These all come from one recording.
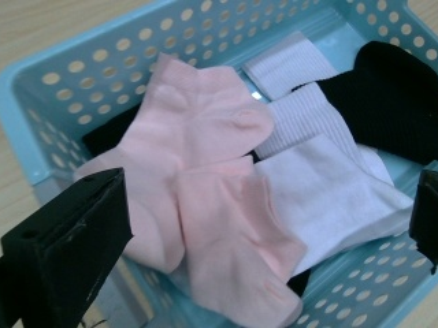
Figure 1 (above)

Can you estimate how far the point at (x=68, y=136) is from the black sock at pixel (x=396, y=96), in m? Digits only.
0.253
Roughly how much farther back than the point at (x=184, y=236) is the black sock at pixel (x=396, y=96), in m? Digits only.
0.052
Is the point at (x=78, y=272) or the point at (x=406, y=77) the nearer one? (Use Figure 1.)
point at (x=78, y=272)
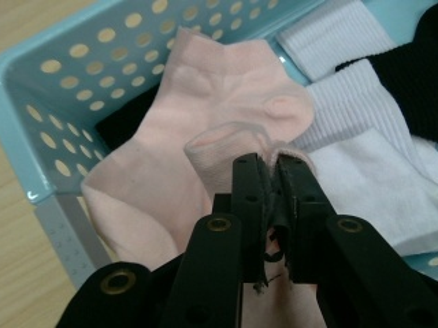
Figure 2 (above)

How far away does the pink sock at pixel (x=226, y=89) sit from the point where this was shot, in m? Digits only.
0.185
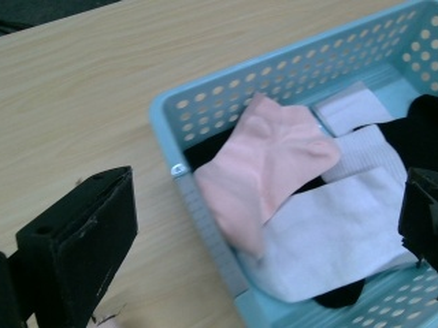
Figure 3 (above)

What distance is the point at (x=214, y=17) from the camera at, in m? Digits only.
0.369
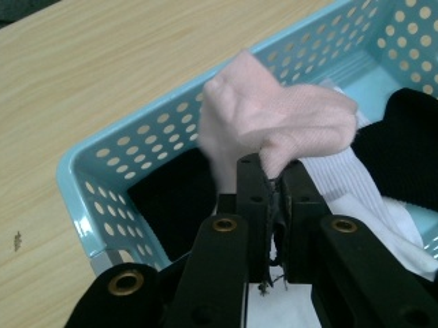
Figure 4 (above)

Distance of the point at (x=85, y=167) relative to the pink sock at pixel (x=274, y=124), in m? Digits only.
0.131
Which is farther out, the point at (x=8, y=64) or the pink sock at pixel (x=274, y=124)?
point at (x=8, y=64)
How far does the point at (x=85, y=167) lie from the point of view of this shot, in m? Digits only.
0.197
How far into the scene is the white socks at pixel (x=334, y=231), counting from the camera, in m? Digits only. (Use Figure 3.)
0.240
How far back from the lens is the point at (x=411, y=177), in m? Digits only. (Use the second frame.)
0.164
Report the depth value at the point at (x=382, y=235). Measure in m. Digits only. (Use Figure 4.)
0.202
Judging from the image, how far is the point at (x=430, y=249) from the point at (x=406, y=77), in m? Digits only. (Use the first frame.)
0.216
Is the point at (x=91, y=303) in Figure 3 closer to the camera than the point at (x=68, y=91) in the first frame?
yep
